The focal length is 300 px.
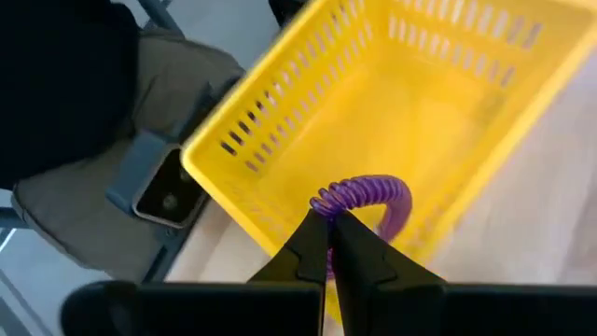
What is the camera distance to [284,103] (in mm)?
173

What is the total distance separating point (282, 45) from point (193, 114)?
0.068 m

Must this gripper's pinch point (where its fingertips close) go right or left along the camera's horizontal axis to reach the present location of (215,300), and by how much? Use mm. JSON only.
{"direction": "left", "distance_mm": 20}

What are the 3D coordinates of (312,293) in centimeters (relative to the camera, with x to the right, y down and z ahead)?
(0.2, 1.4, 3.4)

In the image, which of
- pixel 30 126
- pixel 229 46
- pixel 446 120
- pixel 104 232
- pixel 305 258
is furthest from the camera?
pixel 229 46

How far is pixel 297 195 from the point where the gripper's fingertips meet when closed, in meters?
0.073

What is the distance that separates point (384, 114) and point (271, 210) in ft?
0.291

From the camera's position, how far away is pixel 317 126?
0.194 metres

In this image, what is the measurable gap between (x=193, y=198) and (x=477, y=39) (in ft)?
0.605

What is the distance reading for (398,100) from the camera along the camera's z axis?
0.605 feet

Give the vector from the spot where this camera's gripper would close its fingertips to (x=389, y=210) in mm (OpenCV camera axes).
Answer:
(26, -2, 14)

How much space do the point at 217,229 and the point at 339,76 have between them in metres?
0.125

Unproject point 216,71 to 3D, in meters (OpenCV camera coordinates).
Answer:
(-0.145, -0.172, 0.535)

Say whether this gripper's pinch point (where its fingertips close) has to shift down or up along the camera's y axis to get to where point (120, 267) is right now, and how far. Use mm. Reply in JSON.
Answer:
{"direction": "down", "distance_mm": 137}

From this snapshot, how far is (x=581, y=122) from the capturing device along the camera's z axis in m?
0.152

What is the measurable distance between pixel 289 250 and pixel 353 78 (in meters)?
0.154

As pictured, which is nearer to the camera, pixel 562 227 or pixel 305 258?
pixel 305 258

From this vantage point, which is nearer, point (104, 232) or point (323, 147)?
point (323, 147)

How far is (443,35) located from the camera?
17.5 cm

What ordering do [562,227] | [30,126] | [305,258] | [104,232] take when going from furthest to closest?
1. [104,232]
2. [30,126]
3. [562,227]
4. [305,258]

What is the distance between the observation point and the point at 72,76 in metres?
0.444

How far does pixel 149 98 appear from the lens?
526 millimetres

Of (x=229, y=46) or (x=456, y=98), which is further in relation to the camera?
(x=229, y=46)

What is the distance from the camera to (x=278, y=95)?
16.7cm

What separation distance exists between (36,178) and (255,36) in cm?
106.5

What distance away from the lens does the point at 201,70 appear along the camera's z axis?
530mm

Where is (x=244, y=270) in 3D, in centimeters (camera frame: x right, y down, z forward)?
(-3.2, 6.0, 18.0)
